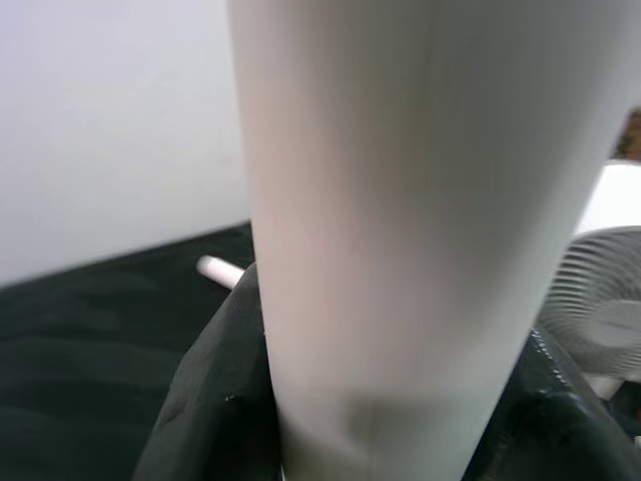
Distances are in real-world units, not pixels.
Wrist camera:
how far between the point at (x=268, y=388) and the point at (x=582, y=101)
=> They're about 5.6 cm apart.
Who is nearer to the camera, the point at (x=562, y=336) or the point at (x=268, y=388)?
=> The point at (x=268, y=388) is the nearer one.
distance camera the point at (x=338, y=65)
=> It's 4.8 cm away.
